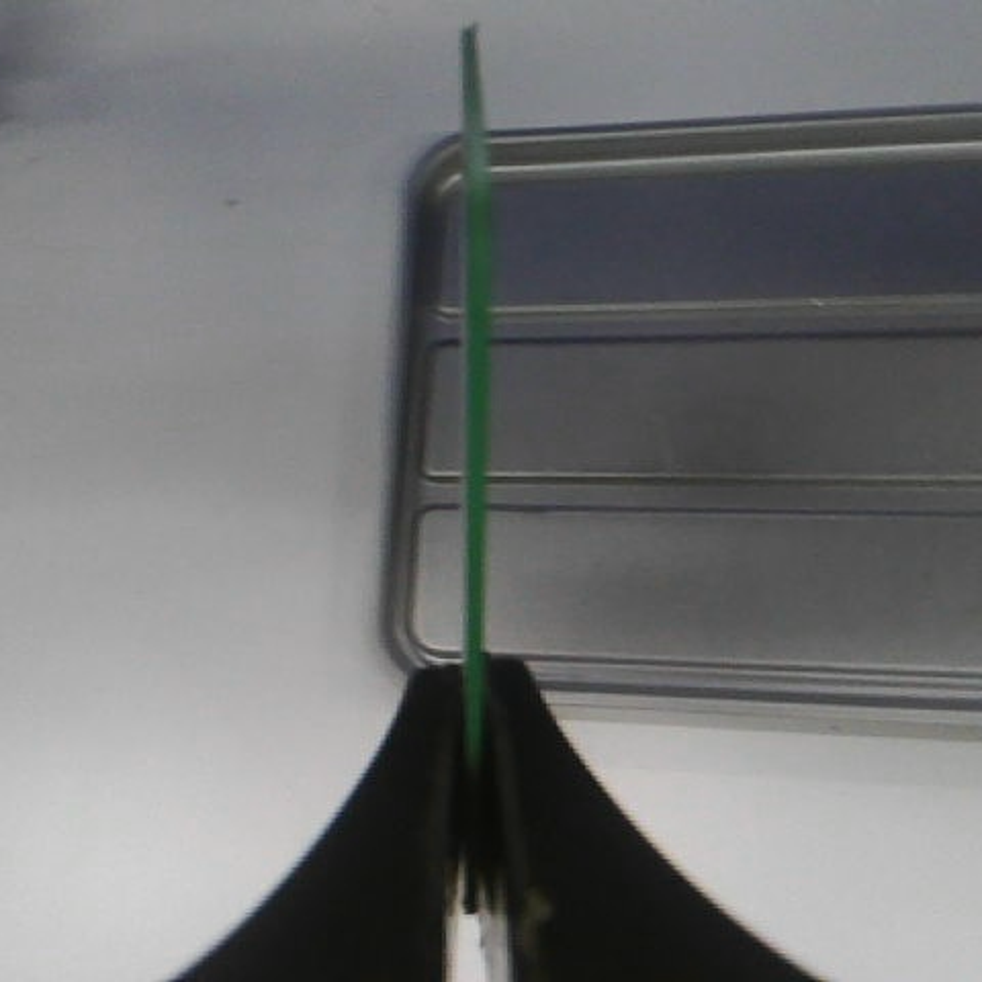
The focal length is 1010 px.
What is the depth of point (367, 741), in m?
0.254
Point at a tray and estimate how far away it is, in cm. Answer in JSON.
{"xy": [800, 399], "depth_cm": 24.6}
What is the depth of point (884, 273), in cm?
24.8
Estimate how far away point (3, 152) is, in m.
0.307
